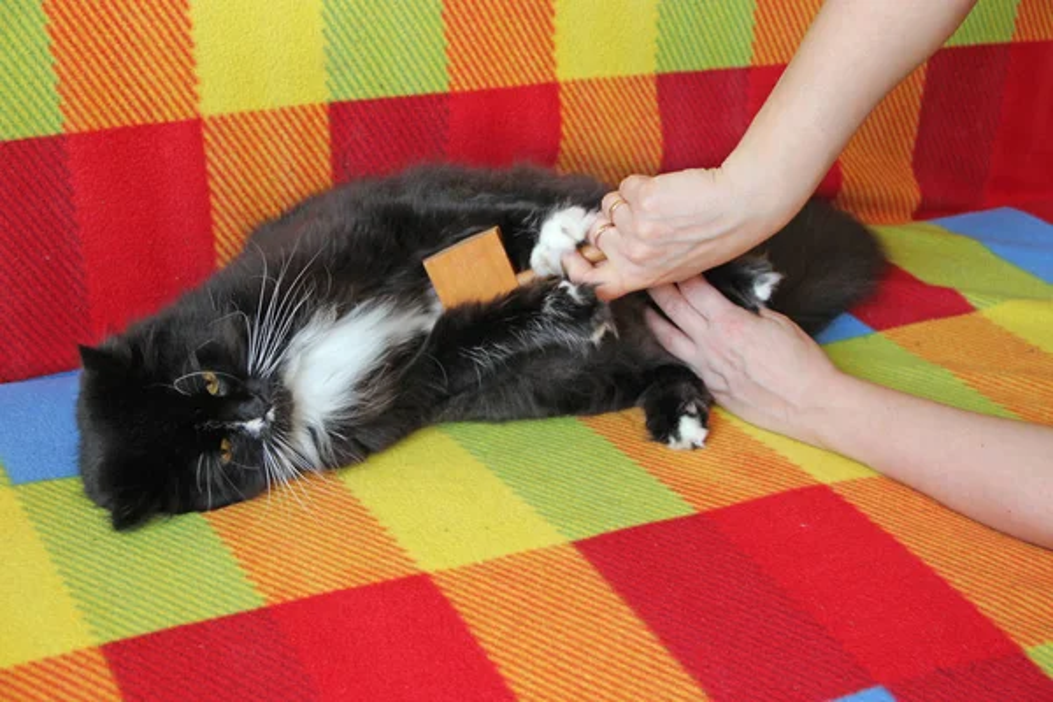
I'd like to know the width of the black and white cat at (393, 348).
15.1 cm.
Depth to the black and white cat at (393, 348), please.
101.5 cm.
